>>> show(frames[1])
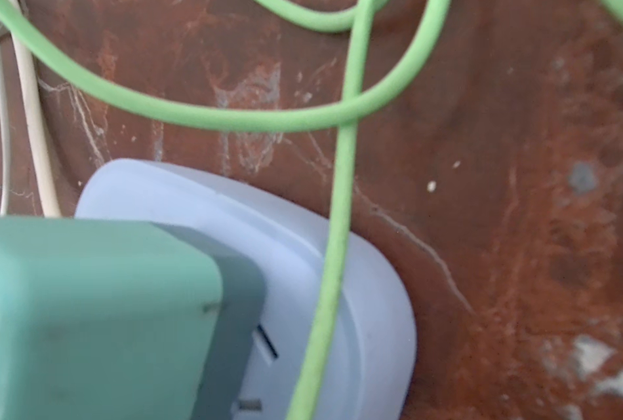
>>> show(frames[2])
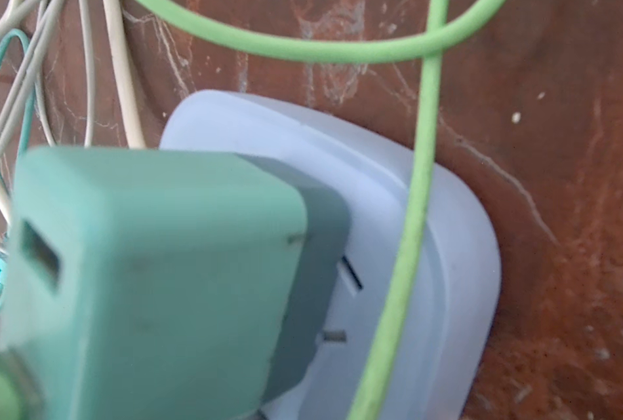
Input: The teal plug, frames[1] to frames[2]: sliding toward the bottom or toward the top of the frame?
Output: toward the top
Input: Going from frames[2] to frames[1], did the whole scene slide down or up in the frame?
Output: down
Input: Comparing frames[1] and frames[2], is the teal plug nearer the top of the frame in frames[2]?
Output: yes
